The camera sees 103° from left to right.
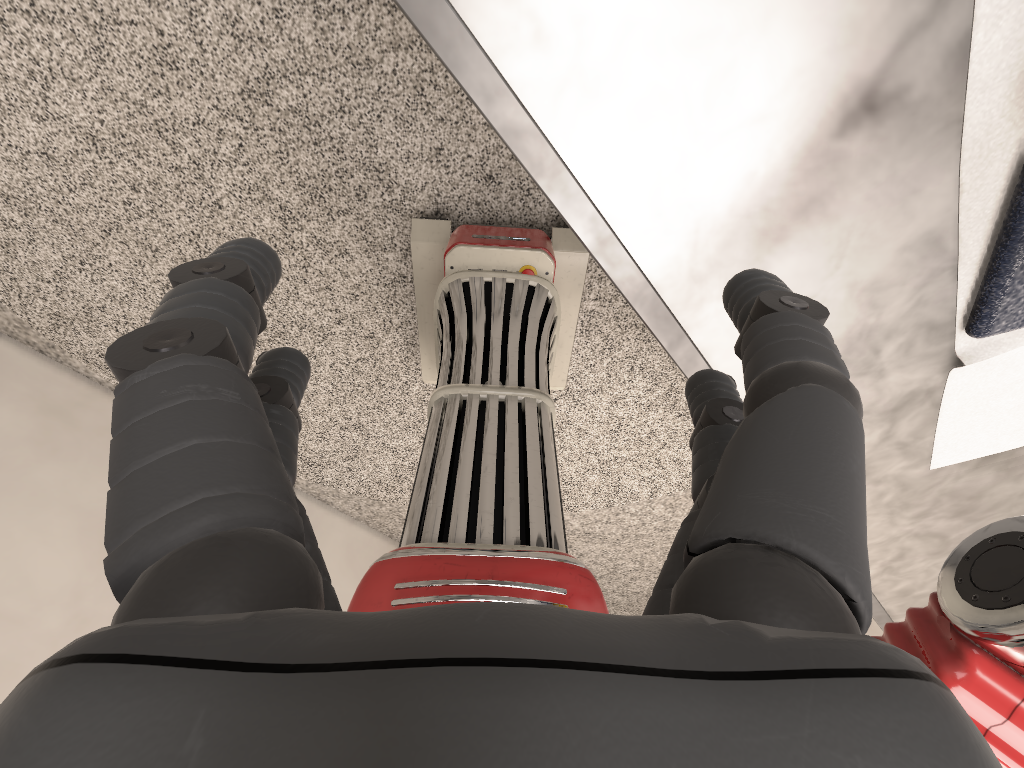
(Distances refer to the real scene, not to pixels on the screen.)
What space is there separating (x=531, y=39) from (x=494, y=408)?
545 millimetres

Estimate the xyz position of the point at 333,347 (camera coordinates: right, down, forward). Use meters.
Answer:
(-0.627, -0.128, 1.444)

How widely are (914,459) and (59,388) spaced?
7.773 ft

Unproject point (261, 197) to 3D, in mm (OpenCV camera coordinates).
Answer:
(-696, -518, 1142)

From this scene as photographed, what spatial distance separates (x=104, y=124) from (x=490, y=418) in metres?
1.256

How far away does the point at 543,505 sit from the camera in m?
0.610

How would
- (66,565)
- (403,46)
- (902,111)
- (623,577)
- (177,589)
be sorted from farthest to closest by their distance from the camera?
(623,577)
(66,565)
(403,46)
(902,111)
(177,589)

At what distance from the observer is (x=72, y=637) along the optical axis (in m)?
1.169

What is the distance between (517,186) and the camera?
3.691 ft

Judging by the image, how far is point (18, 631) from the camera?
1103 millimetres

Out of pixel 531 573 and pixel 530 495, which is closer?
pixel 531 573

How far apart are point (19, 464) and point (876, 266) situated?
6.982 feet

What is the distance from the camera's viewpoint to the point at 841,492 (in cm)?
5.3

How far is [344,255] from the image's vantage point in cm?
124.3

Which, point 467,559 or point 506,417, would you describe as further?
point 506,417

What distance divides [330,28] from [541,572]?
3.936 feet

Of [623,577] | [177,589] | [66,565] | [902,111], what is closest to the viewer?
[177,589]

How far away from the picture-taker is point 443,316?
3.331 ft

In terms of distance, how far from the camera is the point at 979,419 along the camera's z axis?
0.596 meters

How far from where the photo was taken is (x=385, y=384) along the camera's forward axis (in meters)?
1.545

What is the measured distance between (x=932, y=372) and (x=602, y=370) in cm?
98.7

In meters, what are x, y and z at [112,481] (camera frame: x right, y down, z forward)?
(-0.049, 0.012, 0.050)

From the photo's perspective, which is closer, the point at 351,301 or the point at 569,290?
the point at 569,290
